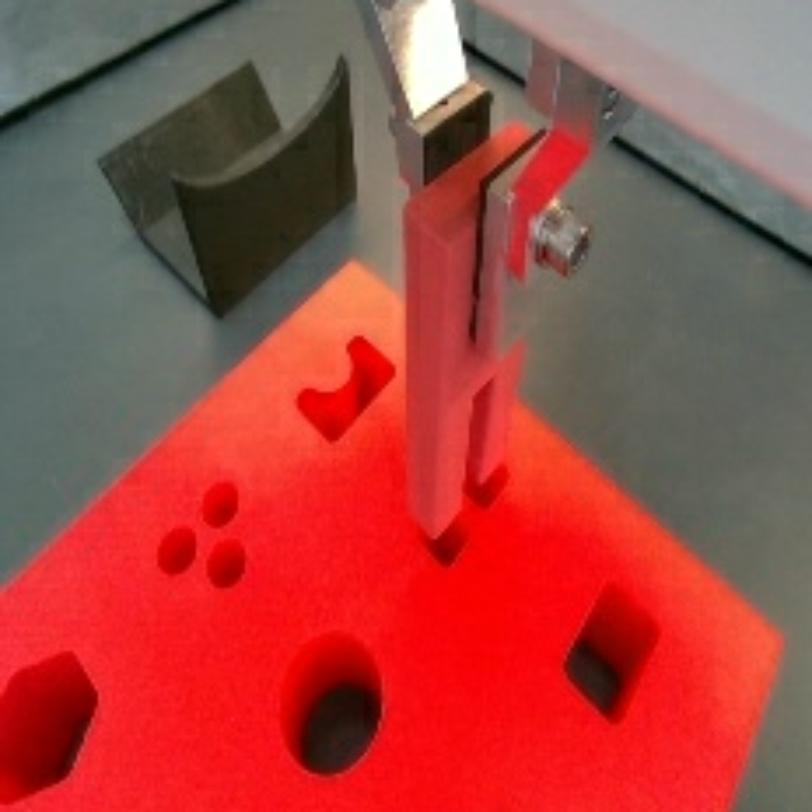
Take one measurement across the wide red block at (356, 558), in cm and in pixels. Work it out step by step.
Real size ≈ 25.1 cm
Opposite edges: (40, 558), (694, 558)
Size in the image = 694 - 40 = 654 px
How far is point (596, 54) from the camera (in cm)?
6.8
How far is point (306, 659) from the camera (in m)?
0.200
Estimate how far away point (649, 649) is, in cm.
20.5
